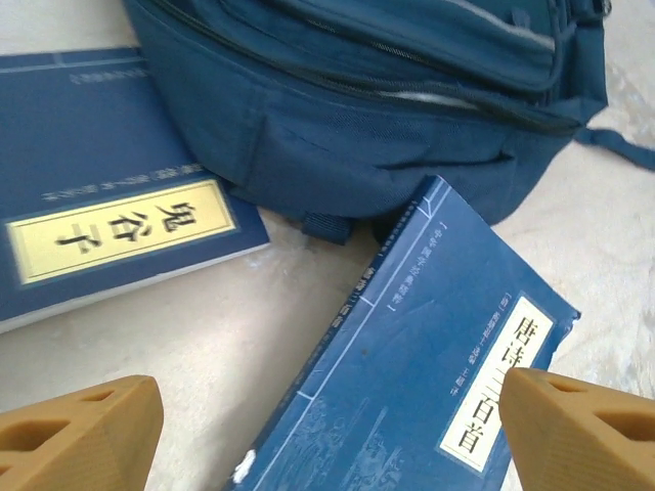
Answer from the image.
In this image, the depth of point (469,449) is roughly 21cm.
Point (407,178) sits 19cm from the camera.
Between point (498,80) and point (169,261), the lens is nearest to point (169,261).
The photo places point (402,378) at a depth of 19cm.
Point (27,332) sits 17cm from the camera.
